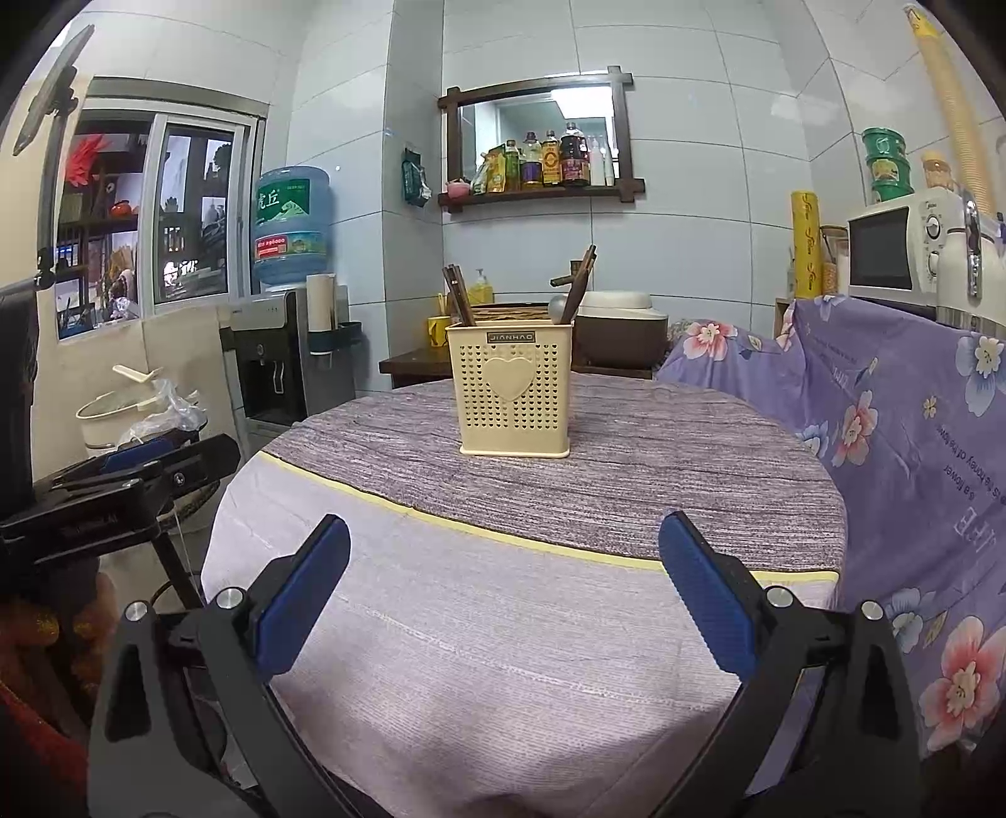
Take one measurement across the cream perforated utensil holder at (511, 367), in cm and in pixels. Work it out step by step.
Real size ≈ 13.0 cm
Opposite edges: (454, 386), (568, 389)
Size in pixels = √((568 - 454)² + (389 - 386)²) = 114 px
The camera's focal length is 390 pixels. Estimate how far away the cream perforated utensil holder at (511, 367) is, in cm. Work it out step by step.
Distance = focal length × real size / size in pixels = 390 × 13.0 / 114 = 44.5 cm
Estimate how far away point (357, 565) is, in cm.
27.0
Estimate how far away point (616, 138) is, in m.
1.10
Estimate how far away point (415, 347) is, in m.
1.35
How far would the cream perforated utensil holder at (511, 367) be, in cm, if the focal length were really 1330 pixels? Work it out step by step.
Distance = focal length × real size / size in pixels = 1330 × 13.0 / 114 = 151.7 cm
